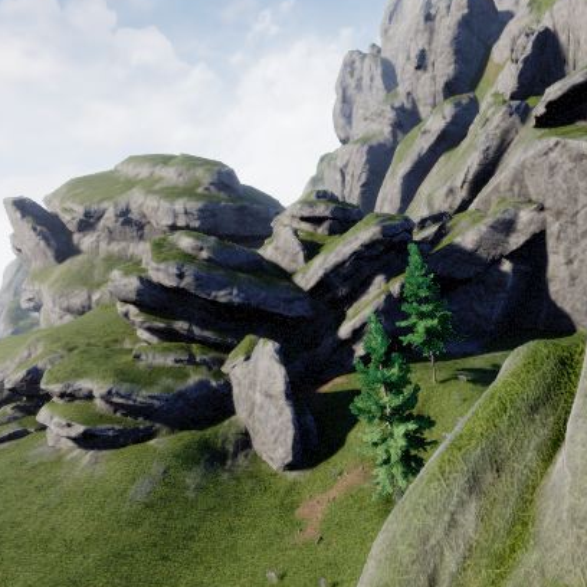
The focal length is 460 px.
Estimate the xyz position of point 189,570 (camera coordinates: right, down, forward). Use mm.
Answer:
(-5464, 14737, 28008)

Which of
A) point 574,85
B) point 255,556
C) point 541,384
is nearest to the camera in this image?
point 541,384

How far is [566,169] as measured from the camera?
37.0 m

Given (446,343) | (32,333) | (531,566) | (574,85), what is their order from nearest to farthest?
(531,566) < (574,85) < (446,343) < (32,333)

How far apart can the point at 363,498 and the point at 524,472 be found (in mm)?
26089

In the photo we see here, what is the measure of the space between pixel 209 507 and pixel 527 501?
3072 cm

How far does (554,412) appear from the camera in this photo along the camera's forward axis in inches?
202

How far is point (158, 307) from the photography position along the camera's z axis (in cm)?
4384

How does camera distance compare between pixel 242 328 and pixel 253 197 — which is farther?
pixel 253 197

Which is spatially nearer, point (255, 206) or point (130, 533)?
point (130, 533)

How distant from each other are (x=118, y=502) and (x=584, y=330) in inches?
1536

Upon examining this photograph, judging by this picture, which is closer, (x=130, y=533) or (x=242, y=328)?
(x=130, y=533)

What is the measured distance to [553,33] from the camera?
56786 mm

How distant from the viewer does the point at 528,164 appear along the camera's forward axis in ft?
133

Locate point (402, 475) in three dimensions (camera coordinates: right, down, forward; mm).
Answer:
(5129, 8246, 22264)

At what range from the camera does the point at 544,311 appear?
43552 mm

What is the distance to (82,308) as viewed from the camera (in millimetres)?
64432

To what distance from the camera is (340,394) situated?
128ft

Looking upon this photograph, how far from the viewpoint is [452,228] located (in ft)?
155

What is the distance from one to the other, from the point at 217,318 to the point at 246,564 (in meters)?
21.1

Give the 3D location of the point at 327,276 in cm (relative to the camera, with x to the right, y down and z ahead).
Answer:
(318, -171, 4177)

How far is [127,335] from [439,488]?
4652 centimetres

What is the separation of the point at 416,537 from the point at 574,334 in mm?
42801
